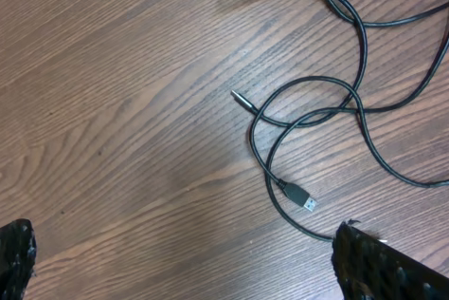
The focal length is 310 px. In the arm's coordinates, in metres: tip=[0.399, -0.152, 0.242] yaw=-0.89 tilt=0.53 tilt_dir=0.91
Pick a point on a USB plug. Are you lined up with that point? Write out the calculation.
USB plug: pixel (296, 194)
Going straight down, the gripper lands at: (217, 174)
Offset right in the image ~ 0.083 m
Offset up in the image ~ -0.018 m
Image right, in the arm's axes = (cos(yaw), sin(yaw)) = (cos(-0.89), sin(-0.89)) = (0.629, -0.777)
Image up, in the arm's axes = (-sin(yaw), cos(yaw)) = (0.777, 0.629)
Move = offset right * image right + offset up * image up = 0.083 * (0.629, -0.777) + (-0.018) * (0.777, 0.629) = (0.038, -0.076) m
New position = tip + move = (0.399, -0.152) + (0.038, -0.076) = (0.437, -0.228) m
Distance to move = sqrt(0.038**2 + (-0.076)**2) = 0.085 m
Lined up (within 0.02 m)? 0.085 >= 0.02, so no
